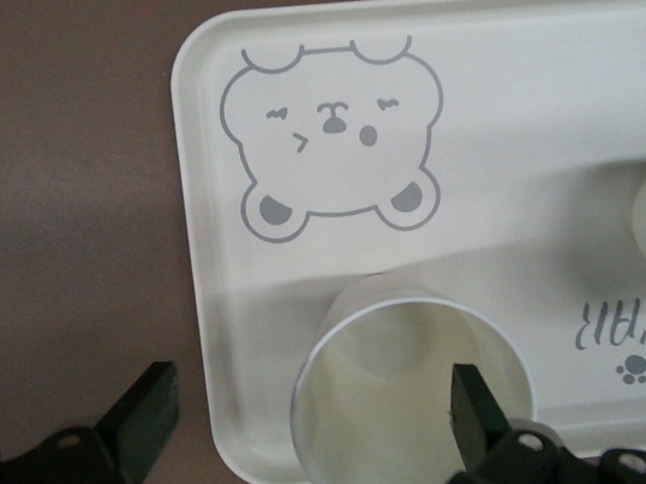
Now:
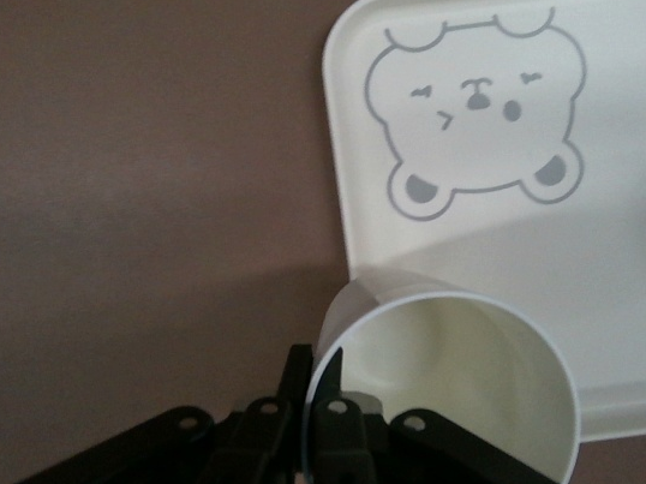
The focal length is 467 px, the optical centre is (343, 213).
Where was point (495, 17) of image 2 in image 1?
[352, 42]
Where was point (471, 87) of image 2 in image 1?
[327, 110]
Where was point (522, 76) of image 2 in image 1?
[379, 102]
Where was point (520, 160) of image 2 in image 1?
[376, 185]
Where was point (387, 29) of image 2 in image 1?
[243, 50]
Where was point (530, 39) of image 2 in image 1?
[387, 65]
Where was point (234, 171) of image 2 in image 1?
[88, 185]
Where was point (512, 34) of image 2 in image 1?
[369, 60]
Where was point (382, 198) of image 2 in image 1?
[235, 219]
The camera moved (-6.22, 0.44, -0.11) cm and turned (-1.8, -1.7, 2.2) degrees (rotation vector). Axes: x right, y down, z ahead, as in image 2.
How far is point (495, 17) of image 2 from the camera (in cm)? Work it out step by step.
In image 1: (352, 42)
Lens distortion: small
Without the rotation = (352, 42) rotated by (1.8, 1.7, -2.2) degrees = (359, 25)
Parallax in x = 359 − 495 = -136 px
Pixels from centre = 359 − 343 = 16 px
Depth = (focal length × move right − pixels from centre × move ahead) / parallax = (467 × (-6.22) − 16 × (-0.11)) / (-136) = (-2904.74 − (-1.76)) / (-136) = -2902.98 / (-136) = 21.3 cm
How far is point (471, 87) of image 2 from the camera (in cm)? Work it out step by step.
In image 1: (327, 110)
Lens distortion: small
Without the rotation = (327, 110) rotated by (1.8, 1.7, -2.2) degrees = (337, 95)
Parallax in x = 337 − 471 = -134 px
Pixels from centre = 337 − 343 = -6 px
Depth = (focal length × move right − pixels from centre × move ahead) / parallax = (467 × (-6.22) − (-6) × (-0.11)) / (-134) = (-2904.74 − 0.66) / (-134) = -2905.4 / (-134) = 21.7 cm
